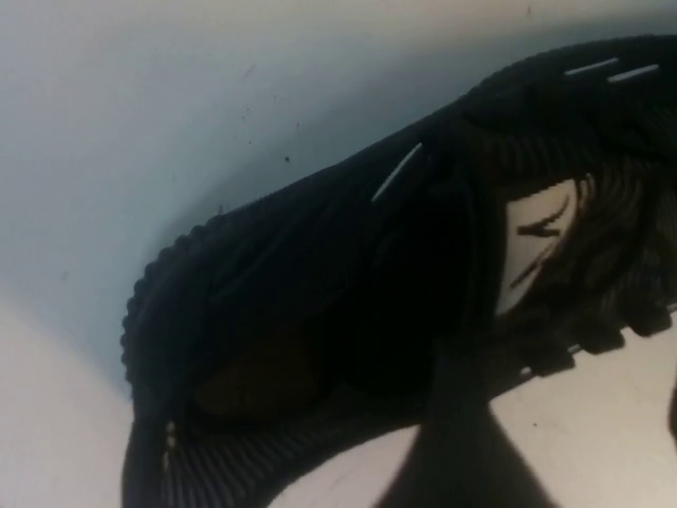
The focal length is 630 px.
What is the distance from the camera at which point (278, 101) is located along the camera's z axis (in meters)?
0.243

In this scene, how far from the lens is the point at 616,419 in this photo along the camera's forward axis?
0.819 feet

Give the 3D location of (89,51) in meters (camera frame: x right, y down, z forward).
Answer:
(-0.089, -0.078, 0.238)

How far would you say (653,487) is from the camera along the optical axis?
0.821 feet

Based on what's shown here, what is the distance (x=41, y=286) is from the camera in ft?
0.769

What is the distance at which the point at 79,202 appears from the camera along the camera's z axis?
0.775 ft

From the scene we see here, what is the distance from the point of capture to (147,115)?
0.783ft

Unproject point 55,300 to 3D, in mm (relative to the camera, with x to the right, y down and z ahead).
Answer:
(-100, 14, 235)

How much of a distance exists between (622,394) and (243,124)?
0.180 metres

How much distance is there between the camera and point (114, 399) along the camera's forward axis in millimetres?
235

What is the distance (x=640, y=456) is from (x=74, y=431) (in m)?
0.215

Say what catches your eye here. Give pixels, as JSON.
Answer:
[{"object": "shoe", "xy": [349, 276]}]

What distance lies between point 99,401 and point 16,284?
52mm

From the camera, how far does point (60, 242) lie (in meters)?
0.235
